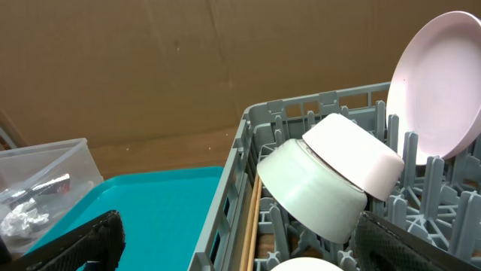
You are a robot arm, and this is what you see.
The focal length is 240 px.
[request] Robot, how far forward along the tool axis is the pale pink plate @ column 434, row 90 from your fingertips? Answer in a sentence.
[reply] Along the gripper's pointing direction, the pale pink plate @ column 434, row 90 lies ahead of the fingertips by 236 mm.
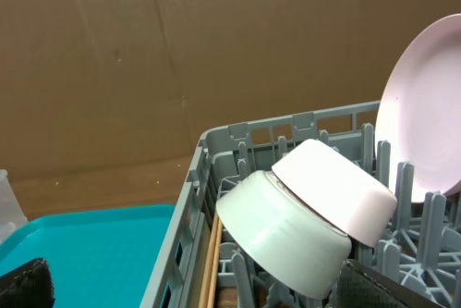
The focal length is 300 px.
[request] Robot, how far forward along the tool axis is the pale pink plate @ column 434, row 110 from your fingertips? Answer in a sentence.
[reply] Along the gripper's pointing direction, the pale pink plate @ column 434, row 110 lies ahead of the fingertips by 236 mm.
